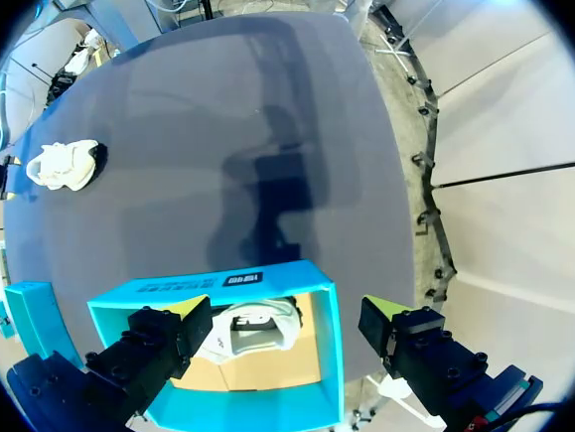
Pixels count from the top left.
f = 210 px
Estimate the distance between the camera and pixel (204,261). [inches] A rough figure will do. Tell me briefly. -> Roughly 14 in from the viewpoint.
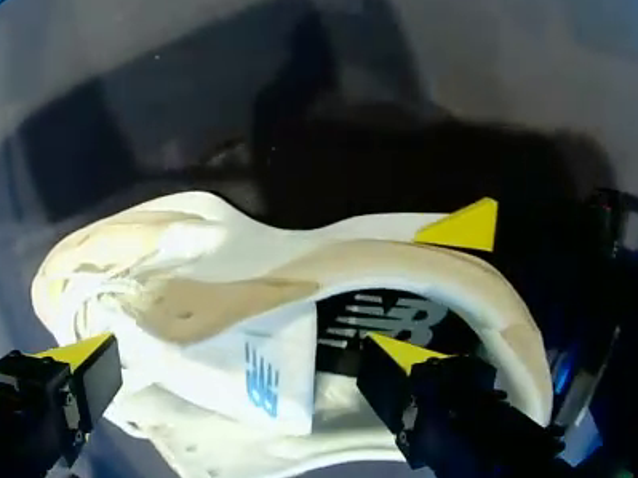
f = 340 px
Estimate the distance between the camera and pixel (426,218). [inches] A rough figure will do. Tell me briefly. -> Roughly 7 in from the viewpoint.
